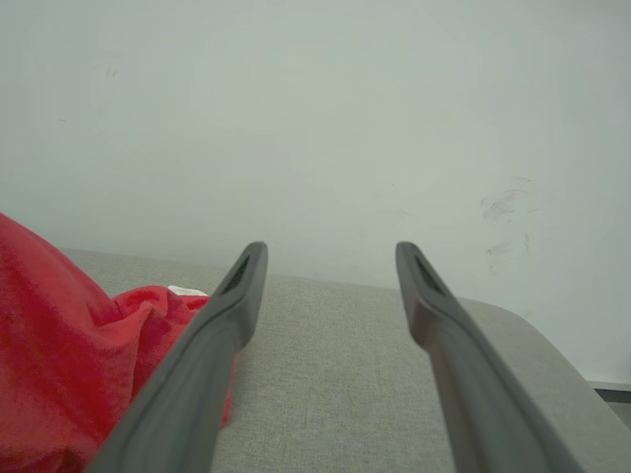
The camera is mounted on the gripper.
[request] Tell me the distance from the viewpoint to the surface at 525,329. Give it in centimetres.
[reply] 42.9 cm
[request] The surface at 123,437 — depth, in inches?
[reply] 2.1 in
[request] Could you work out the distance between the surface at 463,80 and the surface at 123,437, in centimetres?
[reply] 61.8 cm
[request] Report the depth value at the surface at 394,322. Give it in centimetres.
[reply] 38.9 cm
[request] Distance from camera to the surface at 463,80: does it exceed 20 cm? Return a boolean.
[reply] True
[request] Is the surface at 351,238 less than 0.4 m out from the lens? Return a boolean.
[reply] False
